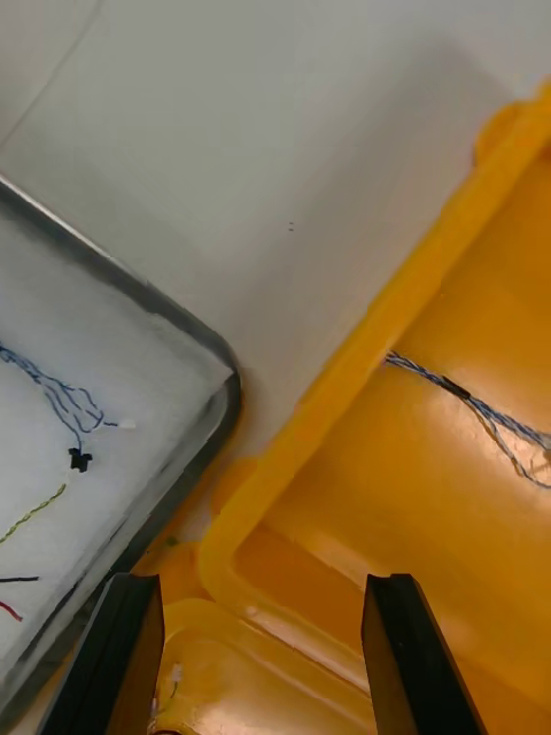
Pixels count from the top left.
**Check if the spot at pixel <272, 55> is closer to camera than the spot at pixel <479, 417>. (Y/N)**
Y.

**Check if the spot at pixel <342, 683> is closer to camera than the spot at pixel <223, 480>. (Y/N)**
Y.

**Check if the spot at pixel <122, 221> is closer to camera than the spot at pixel <195, 616>. (Y/N)**
N.

**Range to the spot at pixel <357, 263>?**
Approximately 25.2 centimetres.

